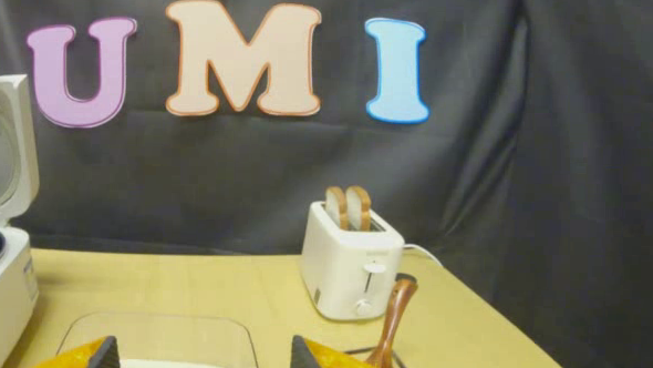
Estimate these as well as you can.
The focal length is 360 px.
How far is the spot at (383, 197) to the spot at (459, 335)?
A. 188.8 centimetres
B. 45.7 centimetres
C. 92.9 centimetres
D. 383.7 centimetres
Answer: B. 45.7 centimetres
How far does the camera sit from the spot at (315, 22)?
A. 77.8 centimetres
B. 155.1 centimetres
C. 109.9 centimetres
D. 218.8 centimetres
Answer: A. 77.8 centimetres
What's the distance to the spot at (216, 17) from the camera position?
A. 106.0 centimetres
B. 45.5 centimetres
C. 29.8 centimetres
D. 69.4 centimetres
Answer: D. 69.4 centimetres
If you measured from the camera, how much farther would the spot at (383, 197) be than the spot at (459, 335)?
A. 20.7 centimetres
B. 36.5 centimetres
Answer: B. 36.5 centimetres
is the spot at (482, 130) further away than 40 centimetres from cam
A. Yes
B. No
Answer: A. Yes
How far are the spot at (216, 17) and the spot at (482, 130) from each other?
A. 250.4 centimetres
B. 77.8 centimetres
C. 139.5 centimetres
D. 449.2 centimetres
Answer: B. 77.8 centimetres
